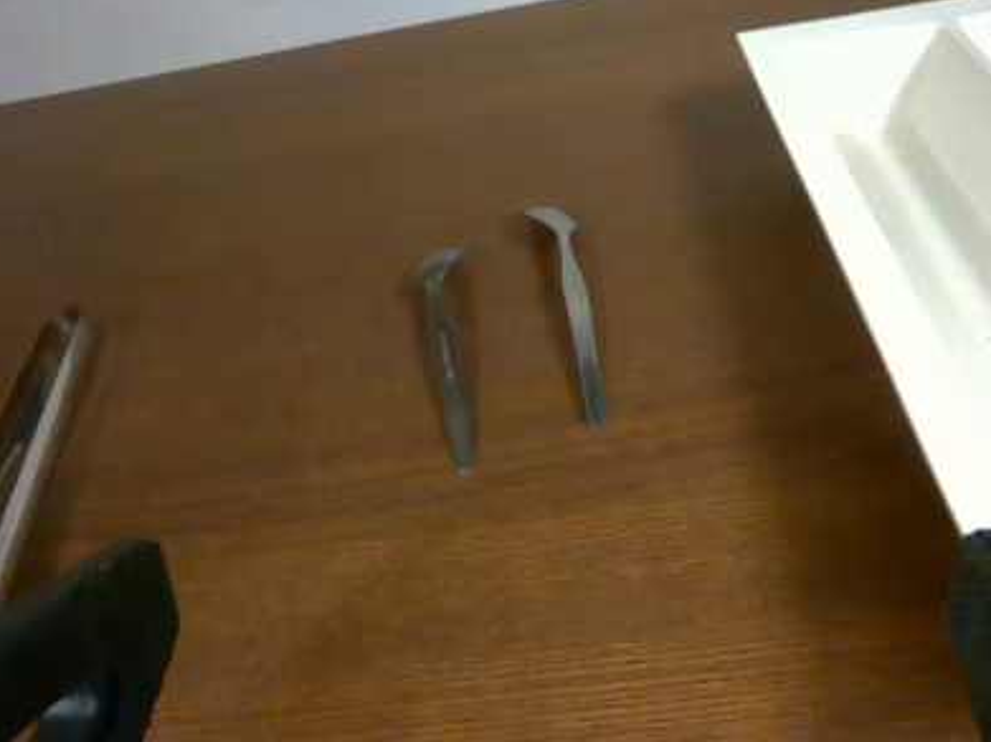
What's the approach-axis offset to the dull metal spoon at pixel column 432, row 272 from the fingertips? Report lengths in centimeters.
26.8 cm.
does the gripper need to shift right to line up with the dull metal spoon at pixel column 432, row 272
No.
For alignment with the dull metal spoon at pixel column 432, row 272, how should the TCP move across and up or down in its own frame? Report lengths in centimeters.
6.2 cm left, 8.6 cm down.
